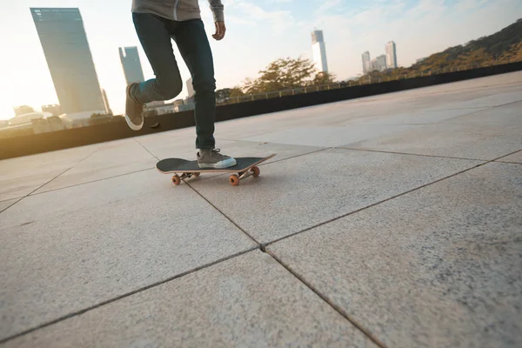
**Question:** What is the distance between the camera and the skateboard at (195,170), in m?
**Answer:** ~2.00m

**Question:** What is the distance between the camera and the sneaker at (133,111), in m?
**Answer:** ~2.19m

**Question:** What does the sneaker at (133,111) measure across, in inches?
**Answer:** ~5in

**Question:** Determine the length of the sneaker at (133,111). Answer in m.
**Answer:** ~0.31m

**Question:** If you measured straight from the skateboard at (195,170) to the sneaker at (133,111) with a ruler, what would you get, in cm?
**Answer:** ~62cm

